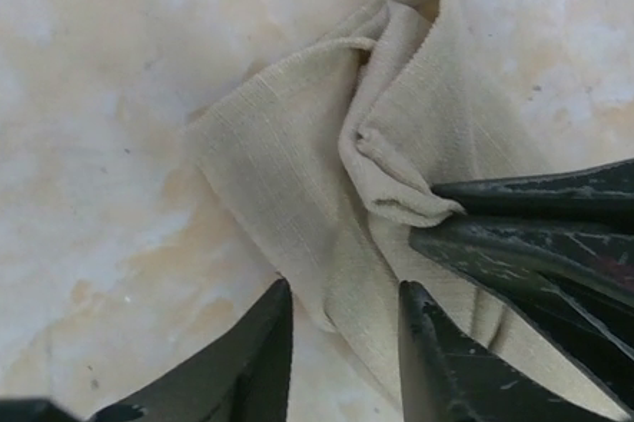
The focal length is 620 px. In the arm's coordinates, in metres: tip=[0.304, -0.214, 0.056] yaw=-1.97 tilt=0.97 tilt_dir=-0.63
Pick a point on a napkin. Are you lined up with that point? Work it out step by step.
Napkin: pixel (302, 160)
Where the gripper would land if lowered straight down: (314, 291)
Offset right in the image ≈ -0.006 m
Offset up in the image ≈ 0.035 m
Image right, in the arm's axes = (cos(yaw), sin(yaw)) = (cos(-1.97), sin(-1.97)) = (-0.389, -0.921)
Image up, in the arm's axes = (-sin(yaw), cos(yaw)) = (0.921, -0.389)
Move = offset right · image right + offset up · image up = -0.006 · (-0.389, -0.921) + 0.035 · (0.921, -0.389) = (0.035, -0.008) m
Goal = tip + move = (0.304, -0.214) + (0.035, -0.008) = (0.339, -0.222) m
Distance to move = √(0.035² + (-0.008)²) = 0.036 m
Lined up (within 0.02 m)? 0.036 ≥ 0.02, so no
